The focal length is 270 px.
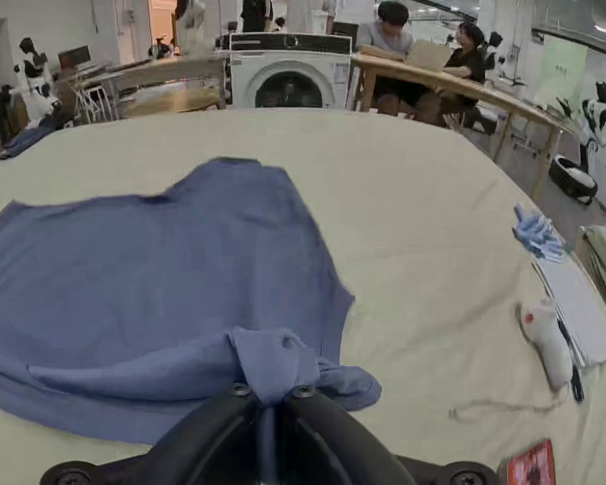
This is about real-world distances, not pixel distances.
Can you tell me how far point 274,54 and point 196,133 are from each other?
766mm

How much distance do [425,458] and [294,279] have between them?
22.2 cm

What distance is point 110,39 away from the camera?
3535 millimetres

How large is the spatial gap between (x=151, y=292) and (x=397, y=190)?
43.6 centimetres

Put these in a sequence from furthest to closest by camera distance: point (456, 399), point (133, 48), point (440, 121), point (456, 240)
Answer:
point (133, 48) → point (440, 121) → point (456, 240) → point (456, 399)

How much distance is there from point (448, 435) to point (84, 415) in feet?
1.012

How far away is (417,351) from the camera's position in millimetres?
250

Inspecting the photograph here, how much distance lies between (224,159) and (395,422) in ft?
1.502

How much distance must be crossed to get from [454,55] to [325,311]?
2388mm

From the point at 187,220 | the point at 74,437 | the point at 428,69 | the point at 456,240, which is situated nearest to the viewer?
the point at 74,437

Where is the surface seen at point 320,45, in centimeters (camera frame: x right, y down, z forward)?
(11.1, -93.9, 108.2)

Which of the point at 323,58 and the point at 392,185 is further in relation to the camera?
the point at 323,58

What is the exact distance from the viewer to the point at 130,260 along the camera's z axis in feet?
0.959

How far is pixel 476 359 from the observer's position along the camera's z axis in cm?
24.2

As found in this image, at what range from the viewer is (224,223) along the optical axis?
0.348m

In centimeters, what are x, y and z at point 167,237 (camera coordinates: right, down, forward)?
(-17.5, -0.7, 32.3)

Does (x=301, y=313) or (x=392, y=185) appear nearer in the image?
(x=301, y=313)

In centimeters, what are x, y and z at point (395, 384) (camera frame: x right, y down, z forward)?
(9.0, 13.0, 22.3)

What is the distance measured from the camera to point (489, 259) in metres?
0.367

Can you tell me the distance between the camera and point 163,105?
57.84 inches

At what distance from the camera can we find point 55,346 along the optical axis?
0.632 ft

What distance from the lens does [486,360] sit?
241 millimetres

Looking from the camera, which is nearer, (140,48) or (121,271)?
(121,271)
